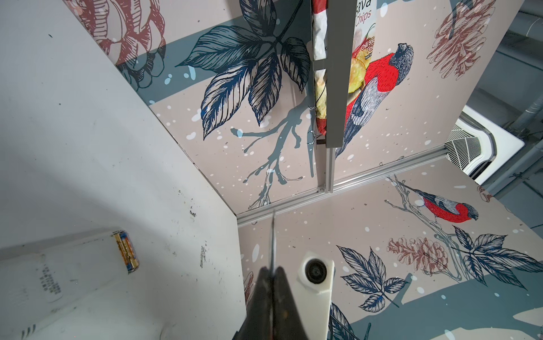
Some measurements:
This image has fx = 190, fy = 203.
The white casing at (59, 279): how far above or below the gripper axis, as the wrist camera sees it?
1: 6 cm down
2: 6 cm up
1

Is the white casing at (59, 279) beyond where the jaws end up after a 2 cm advance along their pointing direction?
1: No
2: Yes
2

Gripper needs to go left or right to reach the white casing at (59, 279)?
1: right
2: left
2

